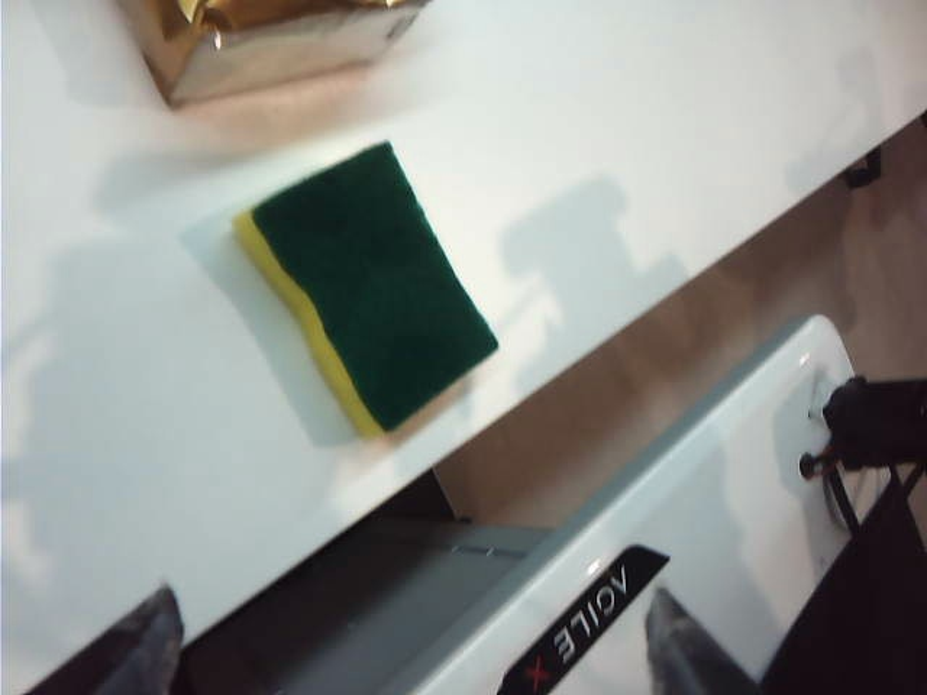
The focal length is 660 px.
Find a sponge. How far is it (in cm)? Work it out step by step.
Position in the image: (368, 283)
Edge pixels: (307, 178), (428, 401)
Size in pixels = sqrt((428 - 307)^2 + (401 - 178)^2) = 254 px
Real size ≈ 10.1 cm
Distance = focal length * real size / size in pixels = 660 * 10.1 / 254 = 26.2 cm
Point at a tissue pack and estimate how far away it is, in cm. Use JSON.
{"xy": [268, 44], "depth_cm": 23.7}
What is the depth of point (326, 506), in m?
0.280
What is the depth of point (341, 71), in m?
0.298
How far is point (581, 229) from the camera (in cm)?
37.5
